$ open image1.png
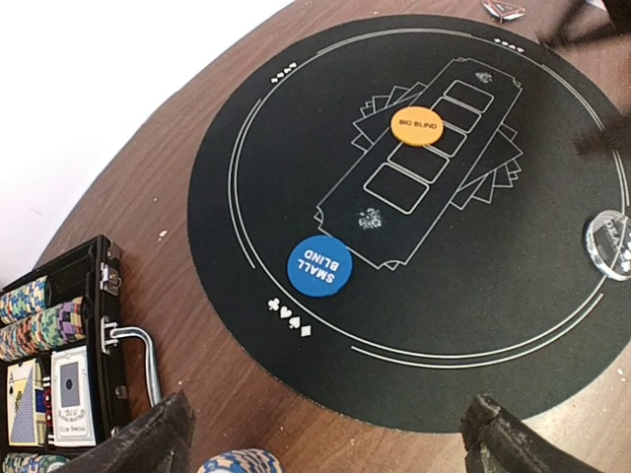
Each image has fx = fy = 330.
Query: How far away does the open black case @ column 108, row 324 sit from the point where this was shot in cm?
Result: About 23.6 cm
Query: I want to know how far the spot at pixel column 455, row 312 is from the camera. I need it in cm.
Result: About 21.7 cm
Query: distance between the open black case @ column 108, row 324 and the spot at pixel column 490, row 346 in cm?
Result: About 29.8 cm
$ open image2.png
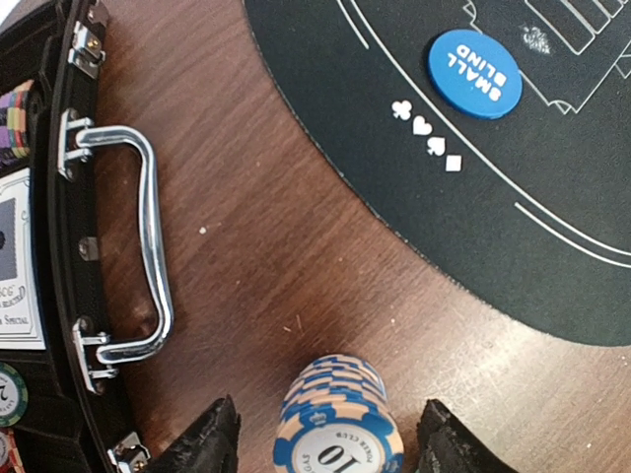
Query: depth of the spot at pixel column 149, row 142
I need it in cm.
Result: About 13.9 cm
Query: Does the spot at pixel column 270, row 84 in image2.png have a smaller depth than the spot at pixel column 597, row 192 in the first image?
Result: Yes
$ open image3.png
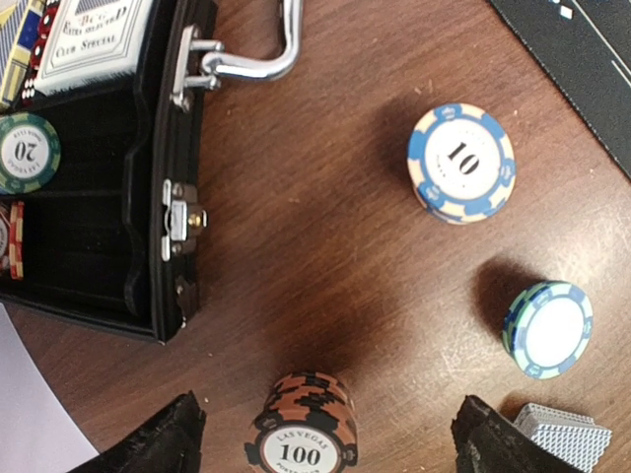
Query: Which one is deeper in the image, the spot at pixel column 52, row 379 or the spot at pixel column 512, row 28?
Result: The spot at pixel column 52, row 379
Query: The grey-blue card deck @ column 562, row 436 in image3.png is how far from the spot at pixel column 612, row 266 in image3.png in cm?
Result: About 8.7 cm
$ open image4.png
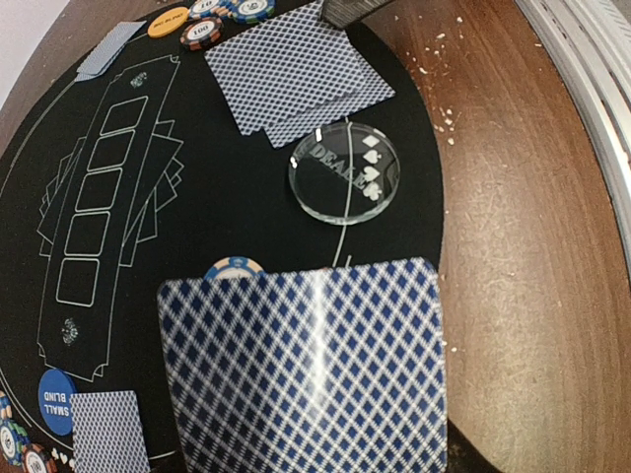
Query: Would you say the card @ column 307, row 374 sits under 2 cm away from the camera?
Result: No
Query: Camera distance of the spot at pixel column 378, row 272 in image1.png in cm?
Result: About 24.0 cm
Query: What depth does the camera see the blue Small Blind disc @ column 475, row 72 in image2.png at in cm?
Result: About 13.1 cm
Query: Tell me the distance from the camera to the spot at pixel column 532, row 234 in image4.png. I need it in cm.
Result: About 15.8 cm
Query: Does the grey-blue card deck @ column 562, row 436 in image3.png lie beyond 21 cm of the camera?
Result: No
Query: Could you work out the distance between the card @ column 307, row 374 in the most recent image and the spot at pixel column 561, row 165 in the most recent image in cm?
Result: About 19.9 cm
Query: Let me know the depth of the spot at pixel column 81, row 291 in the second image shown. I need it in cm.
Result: About 12.0 cm
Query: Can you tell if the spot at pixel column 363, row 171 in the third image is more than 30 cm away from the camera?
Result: No
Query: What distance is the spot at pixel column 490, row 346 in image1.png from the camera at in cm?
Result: About 20.2 cm
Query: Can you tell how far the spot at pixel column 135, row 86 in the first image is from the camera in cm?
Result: About 35.1 cm
